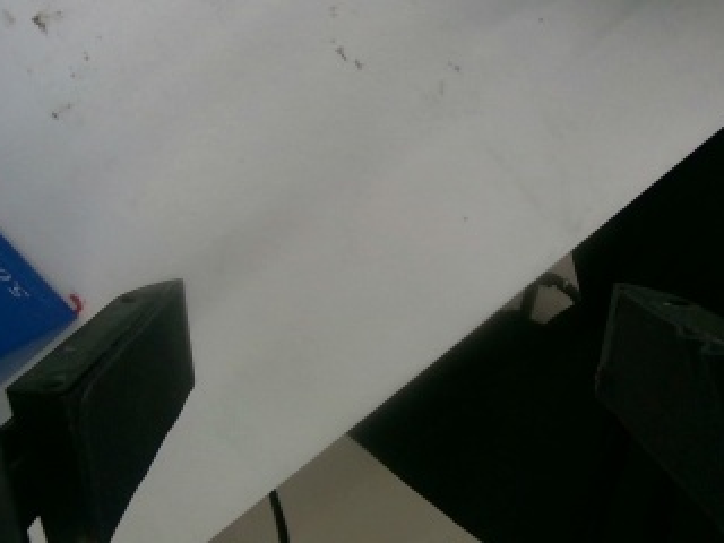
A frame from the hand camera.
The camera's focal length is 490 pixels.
The real-world distance between pixel 697,55 and pixel 222,50 is approximately 26.4 cm.
The straight-line distance between pixel 673,259 and pixel 116,460 is 44.2 cm.
Along the camera's viewing axis, pixel 602,431 is 37.4 cm out.
The camera is separated from pixel 673,259 by 40.3 cm.
The camera sees pixel 492,236 at a depth of 27.7 cm.
The camera depth at pixel 116,460 is 6.9 cm.
The distance from pixel 492,236 to pixel 602,431 is 20.2 cm.
